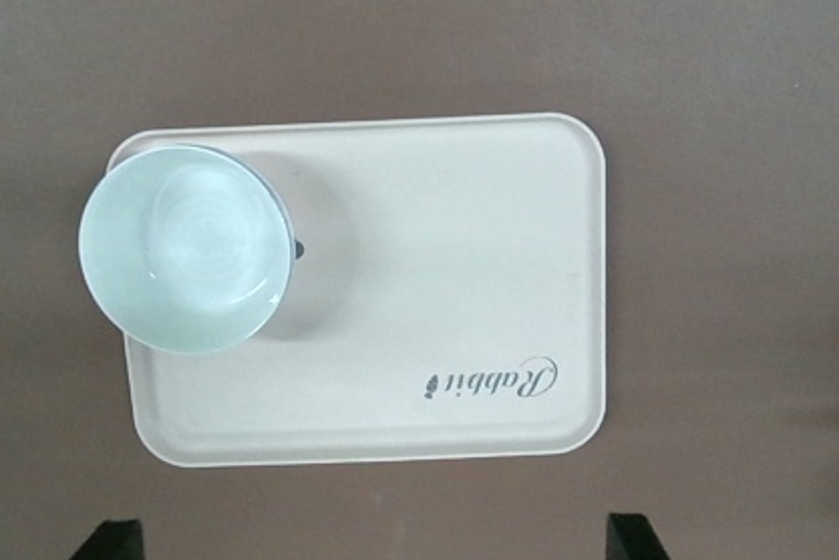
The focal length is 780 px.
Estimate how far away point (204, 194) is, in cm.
47.3
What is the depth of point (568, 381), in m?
0.512
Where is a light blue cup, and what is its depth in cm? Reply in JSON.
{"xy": [184, 232], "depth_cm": 47.9}
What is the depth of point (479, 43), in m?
0.473
